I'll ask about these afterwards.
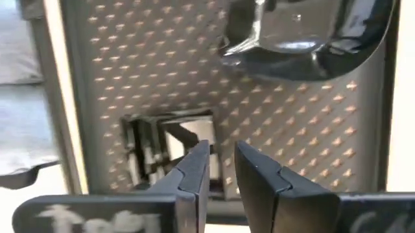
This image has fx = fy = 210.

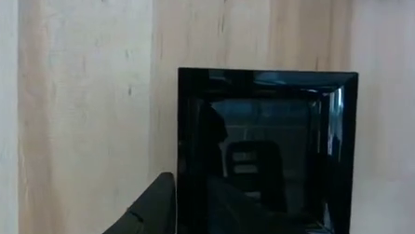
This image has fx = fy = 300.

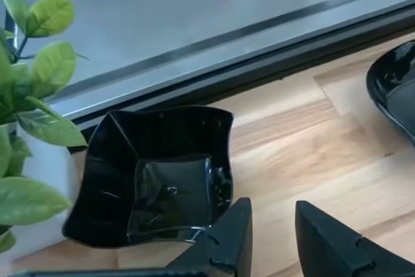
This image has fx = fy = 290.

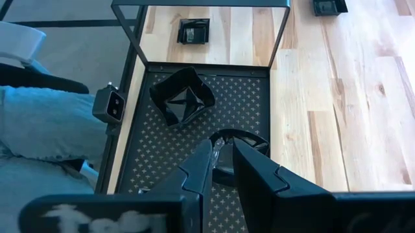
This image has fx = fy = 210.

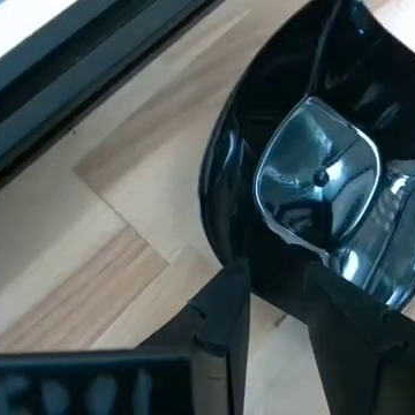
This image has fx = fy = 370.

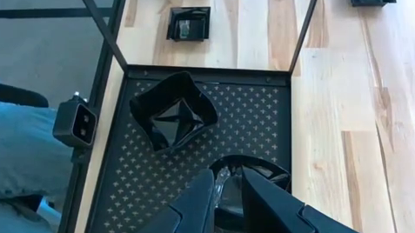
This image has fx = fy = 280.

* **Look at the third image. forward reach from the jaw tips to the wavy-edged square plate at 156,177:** 9 cm
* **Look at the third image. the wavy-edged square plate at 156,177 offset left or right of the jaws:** 8 cm left
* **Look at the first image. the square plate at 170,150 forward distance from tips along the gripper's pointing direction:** 5 cm
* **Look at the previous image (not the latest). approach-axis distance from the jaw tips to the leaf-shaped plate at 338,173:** 3 cm
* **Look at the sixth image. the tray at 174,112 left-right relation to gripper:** left
